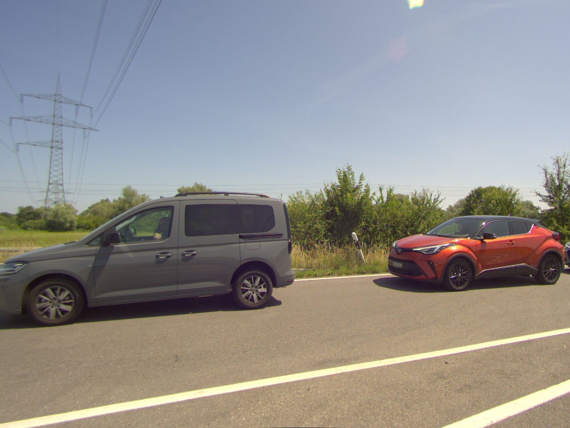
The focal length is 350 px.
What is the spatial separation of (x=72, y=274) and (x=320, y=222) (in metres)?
14.2

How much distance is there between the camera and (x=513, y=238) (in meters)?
7.61

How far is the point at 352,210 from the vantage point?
1892cm

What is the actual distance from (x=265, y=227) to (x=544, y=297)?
5412 mm

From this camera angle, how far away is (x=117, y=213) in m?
5.39

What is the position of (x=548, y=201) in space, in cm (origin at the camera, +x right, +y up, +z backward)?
(1290, 58, -1653)

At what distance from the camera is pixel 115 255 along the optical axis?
203 inches

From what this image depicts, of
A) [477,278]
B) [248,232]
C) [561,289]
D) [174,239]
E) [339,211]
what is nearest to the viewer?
[174,239]

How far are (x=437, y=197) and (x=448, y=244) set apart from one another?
1451cm

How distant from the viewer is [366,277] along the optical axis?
8407 millimetres

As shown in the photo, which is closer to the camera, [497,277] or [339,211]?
[497,277]

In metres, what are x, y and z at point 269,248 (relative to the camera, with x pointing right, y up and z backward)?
(-0.25, -0.54, -5.79)

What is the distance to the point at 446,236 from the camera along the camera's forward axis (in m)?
7.33

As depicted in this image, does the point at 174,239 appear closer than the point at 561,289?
Yes

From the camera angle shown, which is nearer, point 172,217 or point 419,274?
point 172,217

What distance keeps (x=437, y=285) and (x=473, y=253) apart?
99 centimetres

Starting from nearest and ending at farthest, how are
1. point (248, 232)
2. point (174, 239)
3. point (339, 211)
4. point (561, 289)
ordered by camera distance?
point (174, 239), point (248, 232), point (561, 289), point (339, 211)

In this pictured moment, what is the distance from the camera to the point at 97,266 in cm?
507

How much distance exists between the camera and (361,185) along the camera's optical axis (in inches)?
735

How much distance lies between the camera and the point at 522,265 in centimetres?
776

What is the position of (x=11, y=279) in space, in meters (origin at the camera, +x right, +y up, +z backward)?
(-3.66, -0.85, -4.89)

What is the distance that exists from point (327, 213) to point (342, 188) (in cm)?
149

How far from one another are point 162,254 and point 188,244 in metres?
0.41
